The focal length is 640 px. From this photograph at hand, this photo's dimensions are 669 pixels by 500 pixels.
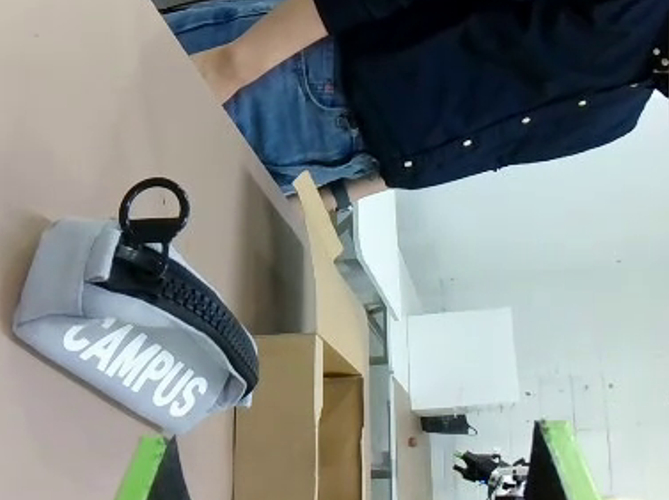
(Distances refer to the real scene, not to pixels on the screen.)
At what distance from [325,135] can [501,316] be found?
1775 mm

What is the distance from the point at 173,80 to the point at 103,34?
12.0cm

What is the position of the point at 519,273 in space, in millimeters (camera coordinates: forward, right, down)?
(3670, 1083, 141)

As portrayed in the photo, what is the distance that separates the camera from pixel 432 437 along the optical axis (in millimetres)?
3333

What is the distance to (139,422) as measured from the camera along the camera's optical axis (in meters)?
0.458

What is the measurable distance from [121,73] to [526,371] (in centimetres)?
334.3

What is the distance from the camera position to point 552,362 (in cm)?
344.1

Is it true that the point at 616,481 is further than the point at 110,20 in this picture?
Yes

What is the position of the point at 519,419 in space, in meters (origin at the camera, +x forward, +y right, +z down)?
(3.390, 1.026, 0.937)

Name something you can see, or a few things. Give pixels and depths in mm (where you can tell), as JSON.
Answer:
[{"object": "box", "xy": [300, 421], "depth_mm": 616}, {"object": "pouch", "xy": [137, 328]}]

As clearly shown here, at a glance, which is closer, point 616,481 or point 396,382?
point 396,382

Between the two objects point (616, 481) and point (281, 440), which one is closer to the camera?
point (281, 440)

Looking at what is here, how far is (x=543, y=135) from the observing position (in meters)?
0.881

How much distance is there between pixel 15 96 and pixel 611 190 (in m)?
2.966

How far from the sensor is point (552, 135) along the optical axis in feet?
2.898

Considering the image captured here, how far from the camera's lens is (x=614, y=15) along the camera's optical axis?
74.4cm

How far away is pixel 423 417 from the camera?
266.2 cm

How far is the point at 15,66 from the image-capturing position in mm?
352
